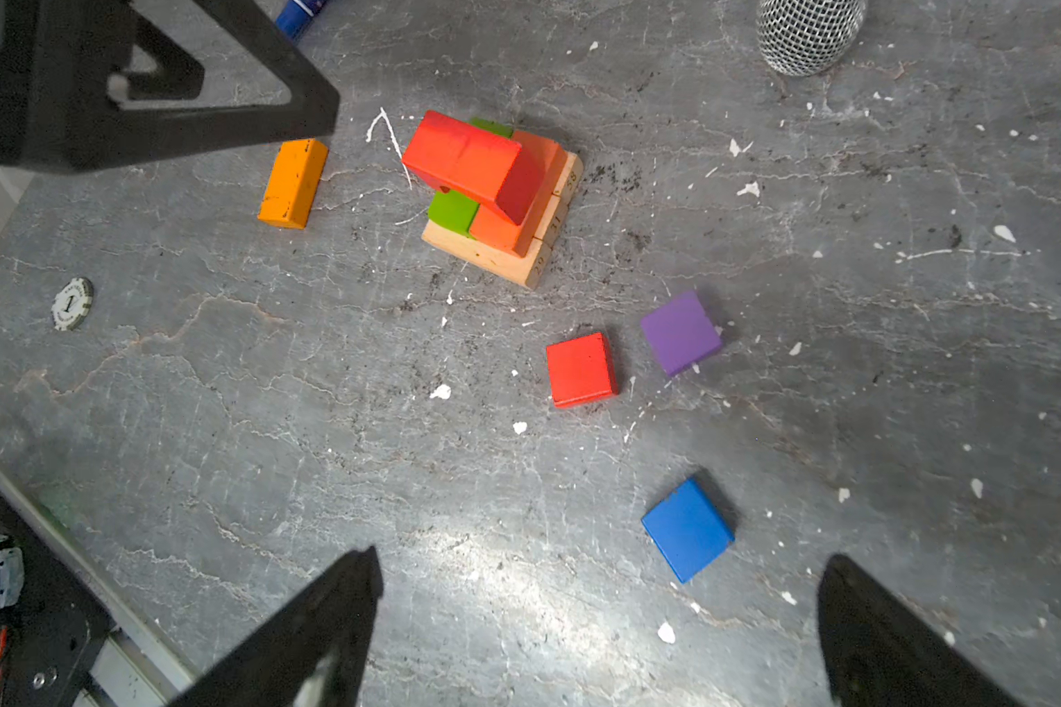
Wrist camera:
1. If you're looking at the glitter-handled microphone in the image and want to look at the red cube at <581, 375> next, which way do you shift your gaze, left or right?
left
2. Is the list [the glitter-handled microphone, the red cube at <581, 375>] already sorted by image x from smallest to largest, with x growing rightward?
no
